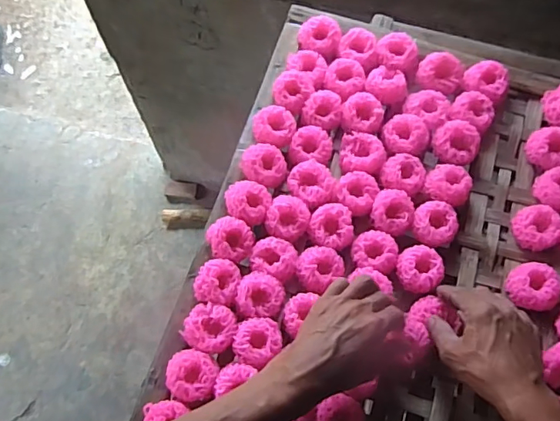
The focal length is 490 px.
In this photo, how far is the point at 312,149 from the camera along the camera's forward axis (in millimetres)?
606

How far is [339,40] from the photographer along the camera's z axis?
67.2 cm

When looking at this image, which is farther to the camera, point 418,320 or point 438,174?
point 438,174

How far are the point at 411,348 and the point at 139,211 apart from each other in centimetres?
124.0

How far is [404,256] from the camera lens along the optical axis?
0.54 metres

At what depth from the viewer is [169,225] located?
1568 mm

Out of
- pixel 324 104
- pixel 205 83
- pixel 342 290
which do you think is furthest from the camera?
pixel 205 83

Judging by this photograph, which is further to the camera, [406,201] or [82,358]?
[82,358]

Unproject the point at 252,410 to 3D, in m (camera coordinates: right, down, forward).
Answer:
(-0.024, 0.173, 0.400)

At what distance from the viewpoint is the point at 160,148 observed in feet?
5.06

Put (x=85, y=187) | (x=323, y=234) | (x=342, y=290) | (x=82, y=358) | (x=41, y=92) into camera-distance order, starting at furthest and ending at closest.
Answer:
(x=41, y=92)
(x=85, y=187)
(x=82, y=358)
(x=323, y=234)
(x=342, y=290)

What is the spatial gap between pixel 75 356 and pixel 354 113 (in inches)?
47.04

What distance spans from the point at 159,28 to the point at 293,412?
3.010 ft

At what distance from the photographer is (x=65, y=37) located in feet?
6.21

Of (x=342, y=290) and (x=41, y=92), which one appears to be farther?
(x=41, y=92)

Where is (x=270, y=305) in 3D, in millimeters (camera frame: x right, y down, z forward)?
(-10, 105, 522)

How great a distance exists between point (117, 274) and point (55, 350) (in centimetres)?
28.9

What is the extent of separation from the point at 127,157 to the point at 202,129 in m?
0.42

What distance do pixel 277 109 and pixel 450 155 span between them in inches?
8.44

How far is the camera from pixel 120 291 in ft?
4.89

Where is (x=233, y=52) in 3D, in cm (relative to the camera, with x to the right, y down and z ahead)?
(-10.6, -34.9, 118.6)

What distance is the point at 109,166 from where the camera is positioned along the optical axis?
5.513ft

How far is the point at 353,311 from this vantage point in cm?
44.1
